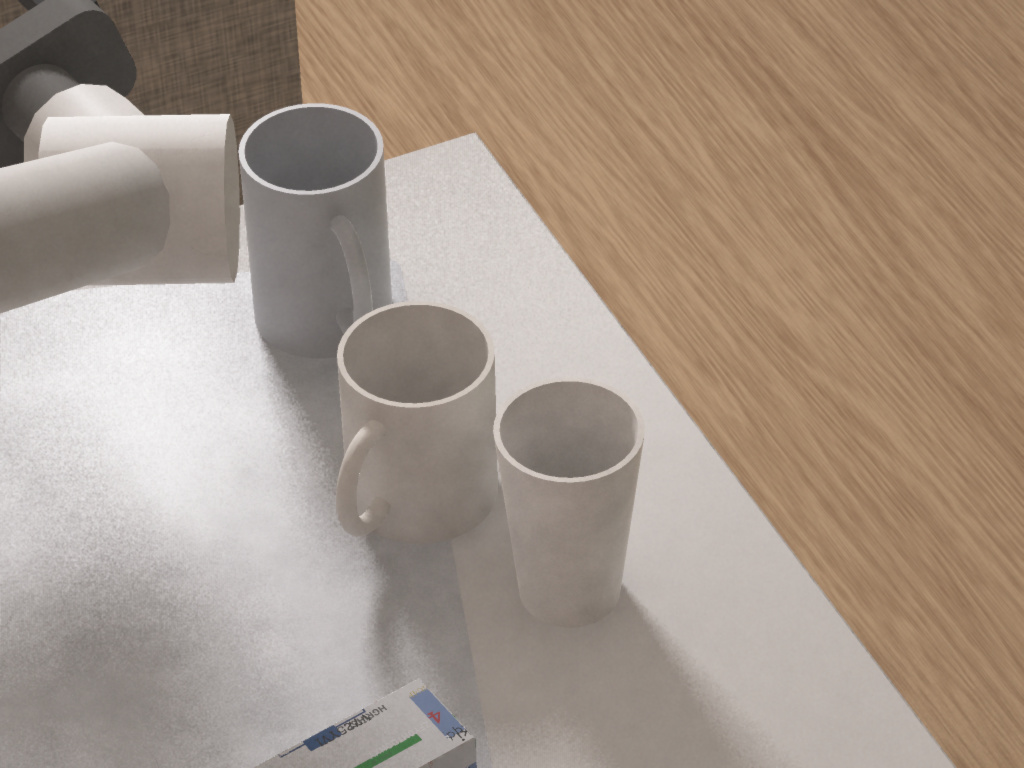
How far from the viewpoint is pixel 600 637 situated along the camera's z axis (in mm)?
1552

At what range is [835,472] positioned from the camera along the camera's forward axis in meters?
2.488

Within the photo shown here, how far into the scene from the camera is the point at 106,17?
5.184 ft

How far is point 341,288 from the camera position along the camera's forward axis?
5.480 ft

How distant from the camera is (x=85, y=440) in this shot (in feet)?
5.439

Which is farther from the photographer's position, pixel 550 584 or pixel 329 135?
pixel 329 135

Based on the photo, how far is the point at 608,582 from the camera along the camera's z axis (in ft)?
5.058

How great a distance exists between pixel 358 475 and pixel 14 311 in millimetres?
291

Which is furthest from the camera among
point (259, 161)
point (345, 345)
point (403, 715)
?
point (259, 161)

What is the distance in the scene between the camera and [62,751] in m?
1.503

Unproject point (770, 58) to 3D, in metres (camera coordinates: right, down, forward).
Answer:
(0.235, -0.296, 2.878)

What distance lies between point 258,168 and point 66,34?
0.495ft

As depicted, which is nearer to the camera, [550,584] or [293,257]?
[550,584]

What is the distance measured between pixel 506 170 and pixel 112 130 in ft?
4.312

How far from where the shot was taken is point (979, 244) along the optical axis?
2685 mm

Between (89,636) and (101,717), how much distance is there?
5.4 centimetres

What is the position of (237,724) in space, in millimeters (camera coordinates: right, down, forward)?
(-131, 163, 1514)
